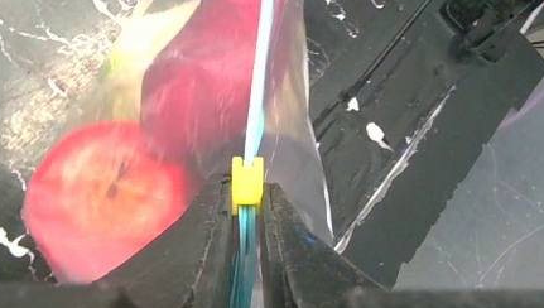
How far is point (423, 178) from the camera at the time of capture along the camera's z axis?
17.86 inches

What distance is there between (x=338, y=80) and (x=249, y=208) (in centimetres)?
32.4

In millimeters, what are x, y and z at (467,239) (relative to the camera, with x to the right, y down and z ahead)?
(162, 70, 460)

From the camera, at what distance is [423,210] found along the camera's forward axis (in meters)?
0.450

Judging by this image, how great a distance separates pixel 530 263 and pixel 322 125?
22.2cm

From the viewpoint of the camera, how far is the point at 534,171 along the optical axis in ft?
1.622

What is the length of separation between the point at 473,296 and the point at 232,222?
0.308 feet

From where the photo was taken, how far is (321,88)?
17.11 inches

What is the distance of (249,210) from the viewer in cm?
13.1

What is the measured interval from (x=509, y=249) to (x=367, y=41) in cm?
21.4

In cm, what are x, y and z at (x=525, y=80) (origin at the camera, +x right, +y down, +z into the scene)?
(23.3, -6.9, 50.5)

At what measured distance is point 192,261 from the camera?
8.8 cm

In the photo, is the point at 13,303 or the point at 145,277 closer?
the point at 13,303

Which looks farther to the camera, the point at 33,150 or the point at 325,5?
the point at 325,5

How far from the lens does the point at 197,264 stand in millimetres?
87

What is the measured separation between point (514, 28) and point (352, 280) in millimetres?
493

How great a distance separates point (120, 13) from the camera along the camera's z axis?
38.6cm

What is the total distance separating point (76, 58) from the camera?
372 millimetres

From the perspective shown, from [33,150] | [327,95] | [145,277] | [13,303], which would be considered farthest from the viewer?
[327,95]

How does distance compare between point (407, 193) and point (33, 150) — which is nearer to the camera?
point (33, 150)

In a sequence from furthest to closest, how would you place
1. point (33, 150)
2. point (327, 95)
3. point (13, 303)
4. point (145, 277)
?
point (327, 95), point (33, 150), point (145, 277), point (13, 303)

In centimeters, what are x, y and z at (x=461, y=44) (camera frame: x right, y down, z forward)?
(16.7, -9.7, 48.3)

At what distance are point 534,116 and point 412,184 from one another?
0.491 ft
